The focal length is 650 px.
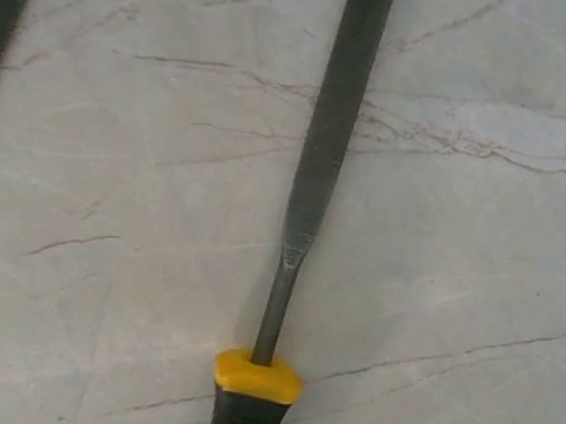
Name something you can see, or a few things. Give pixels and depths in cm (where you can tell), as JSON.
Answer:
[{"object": "table", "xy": [563, 65], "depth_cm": 12.2}, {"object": "slim needle file", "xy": [322, 148]}]

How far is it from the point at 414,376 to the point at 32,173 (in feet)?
0.280

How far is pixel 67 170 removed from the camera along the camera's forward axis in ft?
0.391

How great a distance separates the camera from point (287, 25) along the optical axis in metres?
0.117

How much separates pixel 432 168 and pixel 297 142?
0.083ft

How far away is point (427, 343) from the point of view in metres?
0.133

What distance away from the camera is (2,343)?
4.97 inches

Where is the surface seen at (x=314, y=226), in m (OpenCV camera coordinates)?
(0.006, 0.003, 0.125)

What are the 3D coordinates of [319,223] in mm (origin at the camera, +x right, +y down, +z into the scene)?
(7, 2, 125)

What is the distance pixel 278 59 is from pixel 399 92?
0.074ft

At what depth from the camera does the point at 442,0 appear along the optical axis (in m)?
0.118

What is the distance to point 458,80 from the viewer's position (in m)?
0.121

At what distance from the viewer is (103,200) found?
0.121 meters

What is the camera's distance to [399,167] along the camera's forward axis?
124mm

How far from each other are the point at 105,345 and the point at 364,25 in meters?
0.078
